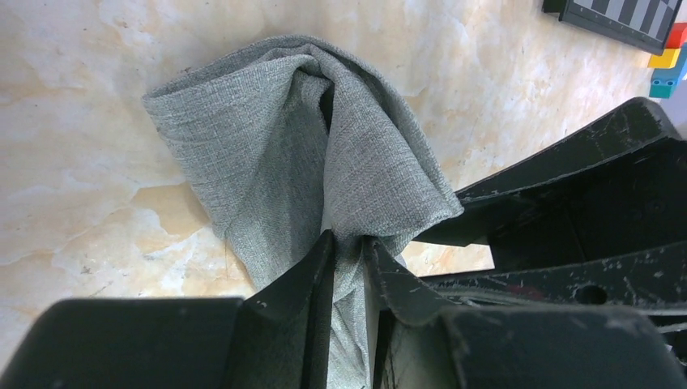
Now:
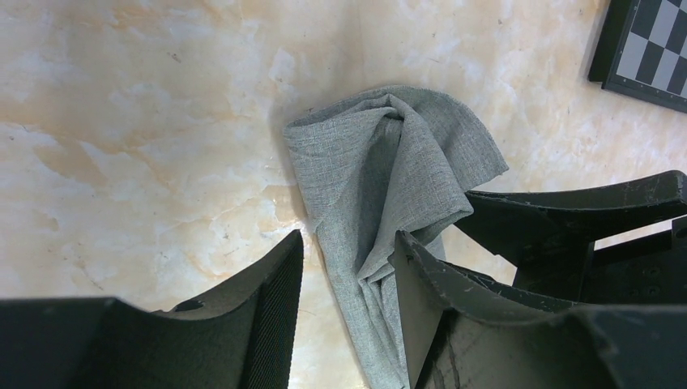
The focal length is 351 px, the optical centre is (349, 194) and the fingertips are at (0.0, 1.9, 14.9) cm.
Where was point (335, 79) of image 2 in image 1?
[220, 20]
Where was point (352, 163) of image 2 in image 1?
[255, 143]
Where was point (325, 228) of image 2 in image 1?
[236, 235]
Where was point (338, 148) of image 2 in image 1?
[228, 125]
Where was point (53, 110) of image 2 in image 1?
out of view
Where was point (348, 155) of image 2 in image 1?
[246, 132]
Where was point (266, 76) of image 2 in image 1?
[95, 19]
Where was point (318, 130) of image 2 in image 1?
[190, 99]
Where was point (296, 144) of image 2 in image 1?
[162, 124]
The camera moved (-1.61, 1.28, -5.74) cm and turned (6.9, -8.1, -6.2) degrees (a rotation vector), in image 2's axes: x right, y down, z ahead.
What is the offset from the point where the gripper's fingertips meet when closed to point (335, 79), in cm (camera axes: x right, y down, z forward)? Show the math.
Same point in image 1: (220, 20)
Lens distortion: small
Without the rotation = (220, 20) rotated by (-6.9, 8.1, 6.2) degrees = (294, 66)
Disparity in x = 294 - 335 = -41 px
Pixels from centre = 294 - 349 = -55 px
Depth = (focal length * move right - pixels from centre * move ahead) / disparity = (351 * (-1.61) - (-55) * (-5.74)) / (-41) = (-565.11 - 315.7) / (-41) = -880.81 / (-41) = 21.5 cm
Right of the camera = (x - centre x) * depth / focal length = (335 - 349) * 21.5 / 351 = -0.9 cm
Down from the camera = (y - centre y) * depth / focal length = (79 - 194) * 21.5 / 351 = -7.0 cm
Offset = (right, down, depth) - fingertips = (-0.9, -7.0, 21.5) - (0.0, 1.9, 14.9) = (-0.9, -8.9, 6.6) cm
Between the fingers? no
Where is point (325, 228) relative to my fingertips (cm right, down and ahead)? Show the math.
Same point in image 1: (236, 235)
Lens distortion: small
Without the rotation = (236, 235) rotated by (-6.9, 8.1, 6.2) degrees = (281, 267)
Disparity in x = 281 - 325 = -44 px
Pixels from centre = 281 - 349 = -68 px
Depth = (focal length * move right - pixels from centre * move ahead) / disparity = (351 * (-1.61) - (-68) * (-5.74)) / (-44) = (-565.11 - 390.32) / (-44) = -955.43 / (-44) = 21.7 cm
Right of the camera = (x - centre x) * depth / focal length = (325 - 349) * 21.7 / 351 = -1.5 cm
Down from the camera = (y - centre y) * depth / focal length = (228 - 194) * 21.7 / 351 = 2.1 cm
Offset = (right, down, depth) - fingertips = (-1.5, 2.1, 21.7) - (0.0, 1.9, 14.9) = (-1.5, 0.2, 6.8) cm
Between the fingers? no
